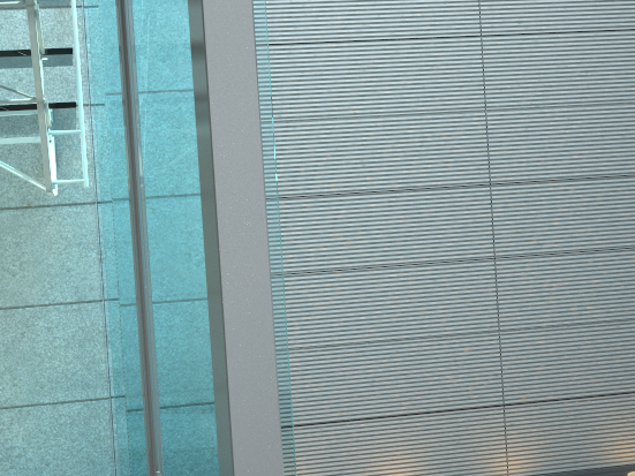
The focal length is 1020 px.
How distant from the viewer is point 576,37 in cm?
444

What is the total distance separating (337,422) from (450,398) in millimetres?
487

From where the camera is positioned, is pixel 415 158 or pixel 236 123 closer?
pixel 236 123

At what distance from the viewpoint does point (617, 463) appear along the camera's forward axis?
4501 mm

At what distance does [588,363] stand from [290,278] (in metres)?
1.35

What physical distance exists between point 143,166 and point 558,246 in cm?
348

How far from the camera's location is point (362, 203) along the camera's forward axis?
423 centimetres

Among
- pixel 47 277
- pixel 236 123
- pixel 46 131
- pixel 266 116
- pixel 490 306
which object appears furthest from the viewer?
pixel 490 306

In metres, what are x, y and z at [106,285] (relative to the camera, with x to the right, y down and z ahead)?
(-0.68, 0.15, 3.25)

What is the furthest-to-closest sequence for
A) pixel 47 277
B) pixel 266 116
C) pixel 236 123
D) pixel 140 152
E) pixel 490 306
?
pixel 490 306
pixel 47 277
pixel 266 116
pixel 140 152
pixel 236 123

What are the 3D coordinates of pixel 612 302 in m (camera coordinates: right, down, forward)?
(1.25, 0.28, 4.49)

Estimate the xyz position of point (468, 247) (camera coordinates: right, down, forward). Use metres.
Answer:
(0.63, 0.04, 4.33)

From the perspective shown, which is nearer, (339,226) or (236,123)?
(236,123)

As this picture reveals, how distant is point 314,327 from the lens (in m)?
4.19

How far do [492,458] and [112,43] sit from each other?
10.2 ft

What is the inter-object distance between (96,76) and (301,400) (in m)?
1.84

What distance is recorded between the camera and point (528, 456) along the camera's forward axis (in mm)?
4408

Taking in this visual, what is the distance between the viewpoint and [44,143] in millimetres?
3007

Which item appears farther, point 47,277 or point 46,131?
point 47,277

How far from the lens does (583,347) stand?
446 cm

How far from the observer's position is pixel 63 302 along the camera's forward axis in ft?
13.5

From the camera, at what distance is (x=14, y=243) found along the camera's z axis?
4.06m

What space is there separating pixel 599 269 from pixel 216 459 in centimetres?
400
